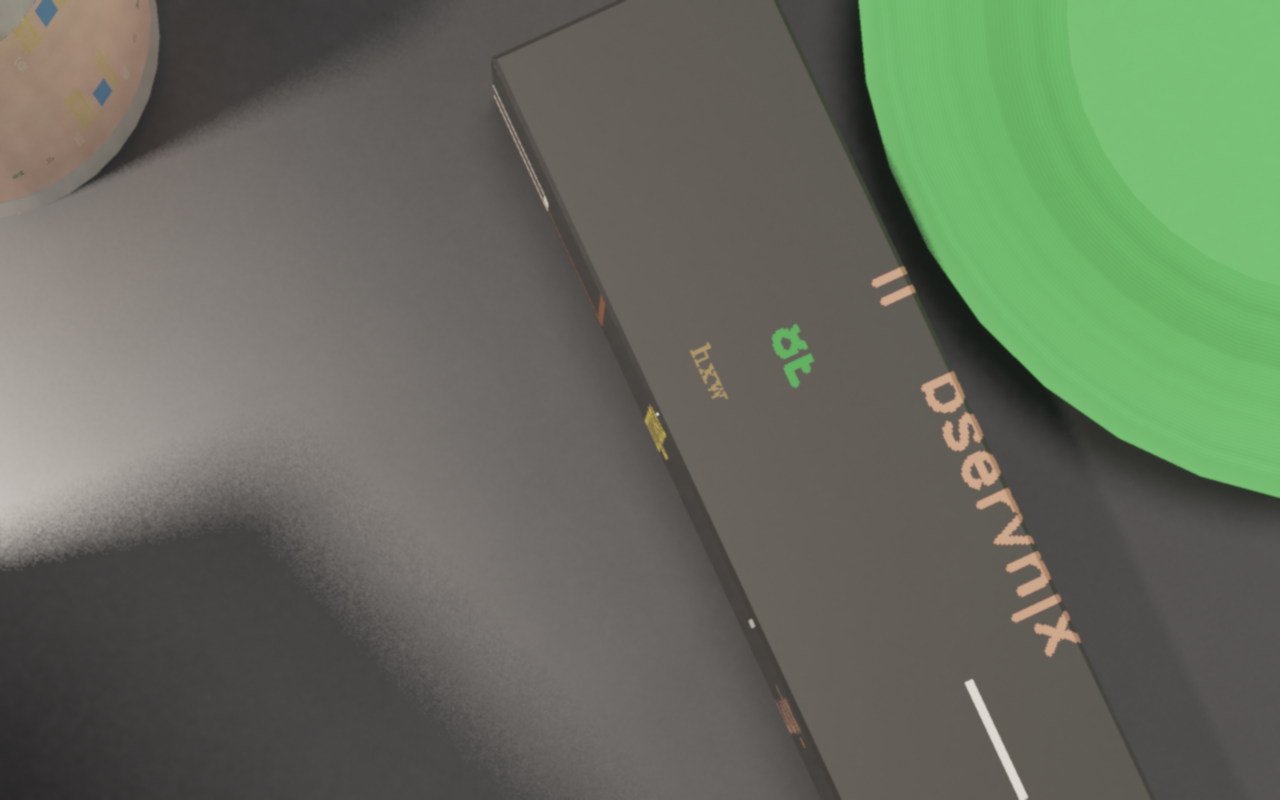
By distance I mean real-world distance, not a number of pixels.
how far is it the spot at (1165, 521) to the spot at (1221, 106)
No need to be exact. 7cm
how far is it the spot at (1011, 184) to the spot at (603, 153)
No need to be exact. 7cm
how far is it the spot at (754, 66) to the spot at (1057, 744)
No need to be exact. 12cm
